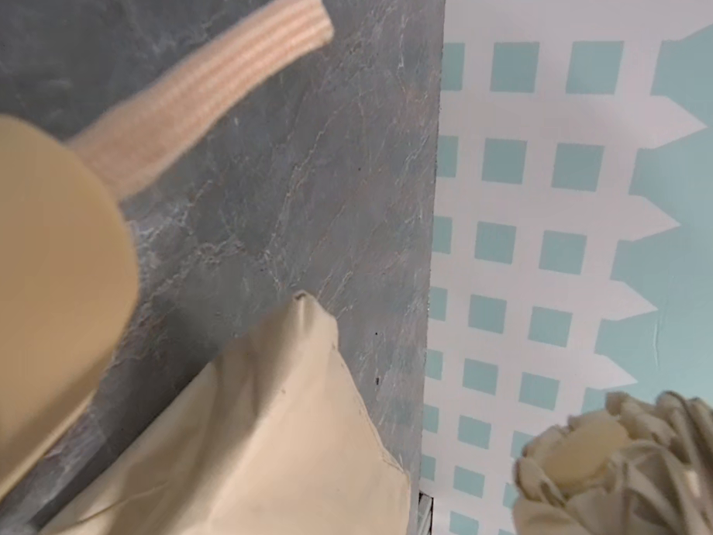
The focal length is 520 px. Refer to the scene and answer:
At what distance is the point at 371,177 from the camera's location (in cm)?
25.4

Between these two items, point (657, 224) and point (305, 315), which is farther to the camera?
point (657, 224)

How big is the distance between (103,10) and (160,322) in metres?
0.06

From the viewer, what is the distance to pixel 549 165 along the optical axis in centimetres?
38.3

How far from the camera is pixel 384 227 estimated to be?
28.0 centimetres

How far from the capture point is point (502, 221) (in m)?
0.41

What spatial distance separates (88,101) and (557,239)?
1.177 ft

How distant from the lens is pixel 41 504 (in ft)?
0.32

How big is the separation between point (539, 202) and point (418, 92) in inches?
5.54

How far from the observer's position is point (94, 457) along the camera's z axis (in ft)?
0.36

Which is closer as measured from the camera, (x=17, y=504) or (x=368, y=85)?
(x=17, y=504)

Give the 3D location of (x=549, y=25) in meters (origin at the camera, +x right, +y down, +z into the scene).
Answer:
(0.123, -0.144, 0.354)

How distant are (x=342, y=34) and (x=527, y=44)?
0.679 ft

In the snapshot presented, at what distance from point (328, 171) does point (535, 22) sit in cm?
22.8

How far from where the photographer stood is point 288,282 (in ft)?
0.60

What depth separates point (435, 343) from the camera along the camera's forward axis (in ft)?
1.54

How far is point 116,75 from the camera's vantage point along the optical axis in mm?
105

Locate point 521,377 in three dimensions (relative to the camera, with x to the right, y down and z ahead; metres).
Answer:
(0.140, 0.089, 0.447)

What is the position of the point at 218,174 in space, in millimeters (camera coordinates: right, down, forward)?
(-37, -23, 140)

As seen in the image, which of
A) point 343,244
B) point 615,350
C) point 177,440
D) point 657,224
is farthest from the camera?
point 615,350

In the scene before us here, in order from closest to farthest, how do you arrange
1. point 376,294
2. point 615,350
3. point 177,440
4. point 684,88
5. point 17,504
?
1. point 17,504
2. point 177,440
3. point 376,294
4. point 684,88
5. point 615,350

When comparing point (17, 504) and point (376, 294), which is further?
point (376, 294)

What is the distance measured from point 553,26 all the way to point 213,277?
1.003ft
